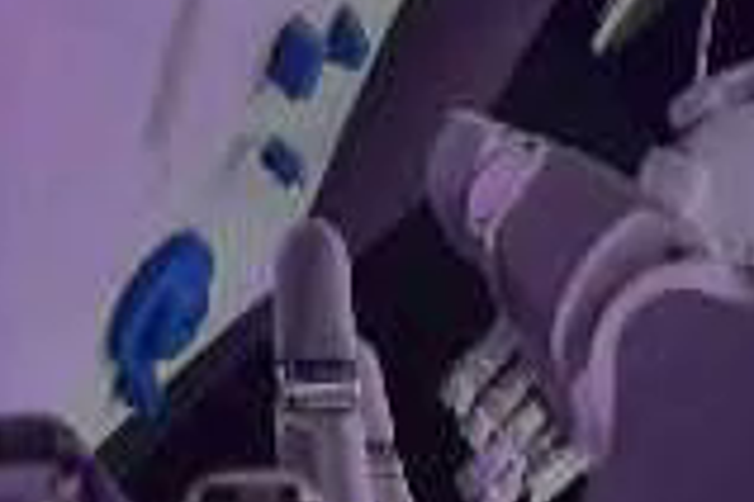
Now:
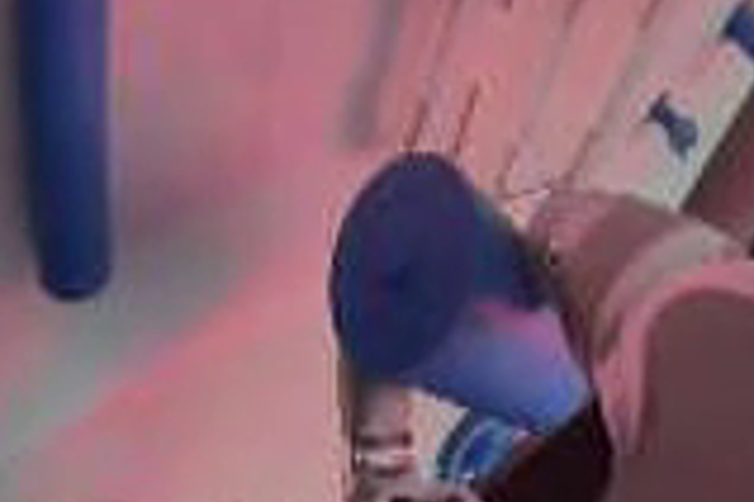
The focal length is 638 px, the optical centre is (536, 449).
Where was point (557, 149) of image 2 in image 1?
out of view
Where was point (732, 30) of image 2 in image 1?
out of view
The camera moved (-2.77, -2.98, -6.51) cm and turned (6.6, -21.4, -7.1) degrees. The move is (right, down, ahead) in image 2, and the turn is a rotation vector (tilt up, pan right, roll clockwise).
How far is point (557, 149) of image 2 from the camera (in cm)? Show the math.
Same point in image 1: out of view, so can't triangulate
Depth by eye ≈ 19.0 cm
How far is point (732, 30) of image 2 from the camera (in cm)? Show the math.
Same point in image 1: out of view, so can't triangulate
Depth by eye ≈ 23.6 cm
